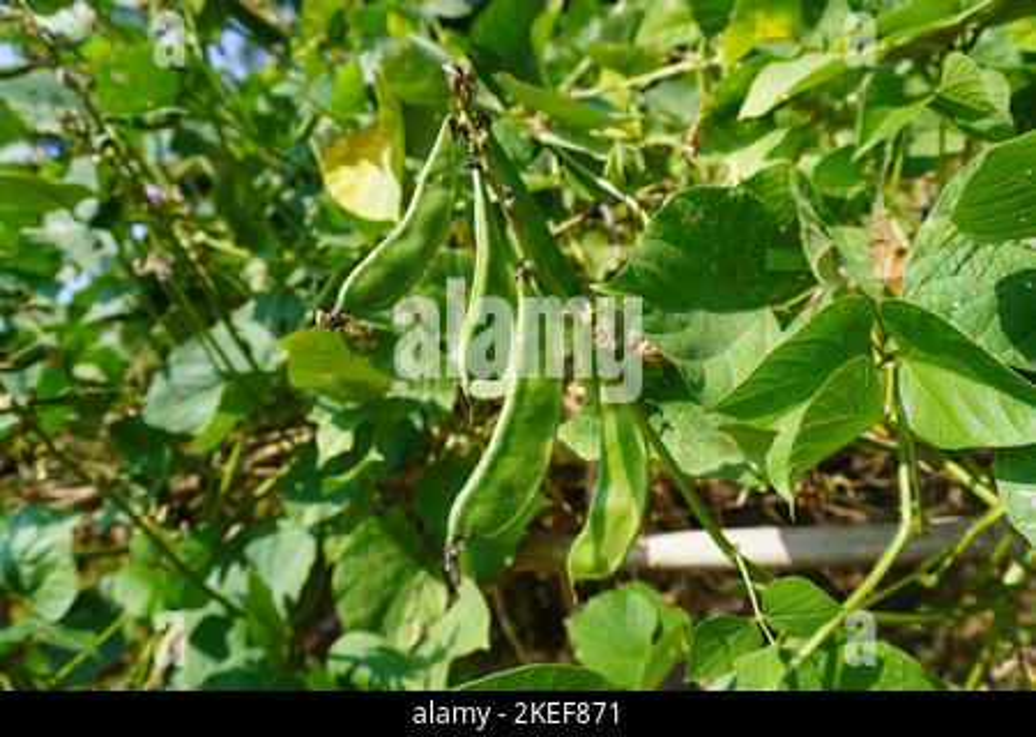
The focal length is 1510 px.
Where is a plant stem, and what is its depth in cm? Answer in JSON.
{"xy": [636, 406], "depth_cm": 45.6}
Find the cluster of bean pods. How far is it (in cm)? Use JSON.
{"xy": [521, 390], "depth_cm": 44.2}
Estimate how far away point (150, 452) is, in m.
0.74
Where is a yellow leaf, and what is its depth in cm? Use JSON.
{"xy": [364, 176], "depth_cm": 58.7}
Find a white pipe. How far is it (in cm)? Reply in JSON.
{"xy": [797, 546], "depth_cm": 57.7}
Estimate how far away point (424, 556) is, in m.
0.67
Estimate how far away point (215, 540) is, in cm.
70.0
